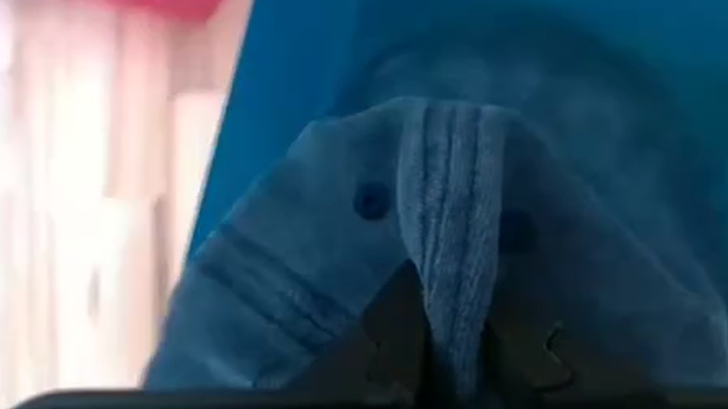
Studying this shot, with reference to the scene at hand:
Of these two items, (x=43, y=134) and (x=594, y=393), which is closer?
(x=594, y=393)

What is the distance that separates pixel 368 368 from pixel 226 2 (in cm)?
23.6

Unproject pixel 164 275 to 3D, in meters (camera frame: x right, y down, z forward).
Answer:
(-0.101, 0.036, 0.275)

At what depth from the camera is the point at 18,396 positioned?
0.995 ft

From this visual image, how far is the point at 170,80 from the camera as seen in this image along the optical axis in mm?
268

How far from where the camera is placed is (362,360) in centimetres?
6.6

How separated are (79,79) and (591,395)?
29.7 cm

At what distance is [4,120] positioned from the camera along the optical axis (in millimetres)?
296

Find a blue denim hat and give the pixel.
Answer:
[359, 274]

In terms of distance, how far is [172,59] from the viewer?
26.7cm

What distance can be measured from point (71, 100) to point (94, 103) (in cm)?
1.4

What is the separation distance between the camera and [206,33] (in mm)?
261

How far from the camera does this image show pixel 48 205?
0.29 metres

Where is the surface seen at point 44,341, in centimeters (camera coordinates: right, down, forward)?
(-17.3, 7.4, 29.7)

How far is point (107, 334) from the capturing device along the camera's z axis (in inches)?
11.24

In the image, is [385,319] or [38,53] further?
[38,53]

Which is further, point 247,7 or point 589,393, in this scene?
point 247,7

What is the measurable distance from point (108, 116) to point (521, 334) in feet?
0.87
